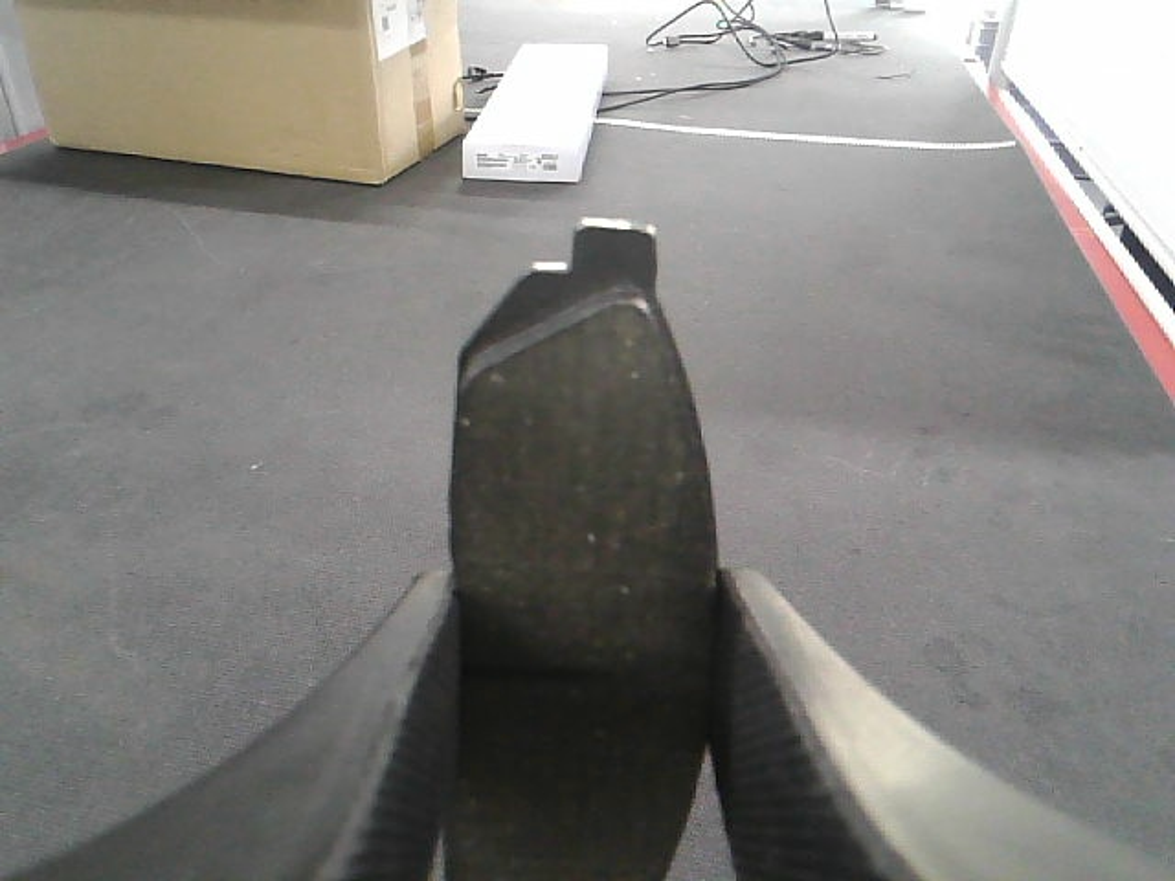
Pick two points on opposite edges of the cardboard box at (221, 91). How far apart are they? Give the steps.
Actual span: about 50.2 cm
Edge pixels: (39, 91), (458, 91)
Apparent span = 458 - 39 = 419 px
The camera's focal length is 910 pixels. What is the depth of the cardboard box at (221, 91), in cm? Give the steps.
Distance = focal length * actual span / apparent span = 910 * 50.2 / 419 = 109.0 cm
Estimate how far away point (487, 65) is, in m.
1.672
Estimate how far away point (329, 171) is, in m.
1.060
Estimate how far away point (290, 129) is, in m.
1.043
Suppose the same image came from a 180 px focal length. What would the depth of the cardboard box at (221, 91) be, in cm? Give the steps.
Distance = focal length * actual span / apparent span = 180 * 50.2 / 419 = 21.6 cm
